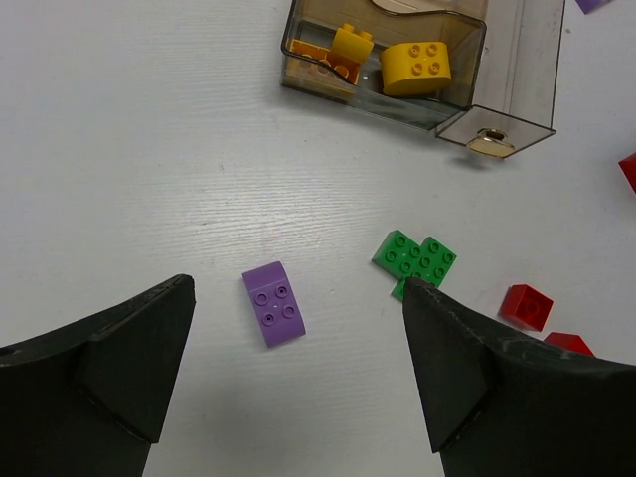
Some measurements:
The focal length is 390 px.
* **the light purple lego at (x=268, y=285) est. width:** 30 mm.
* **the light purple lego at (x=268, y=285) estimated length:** 60 mm.
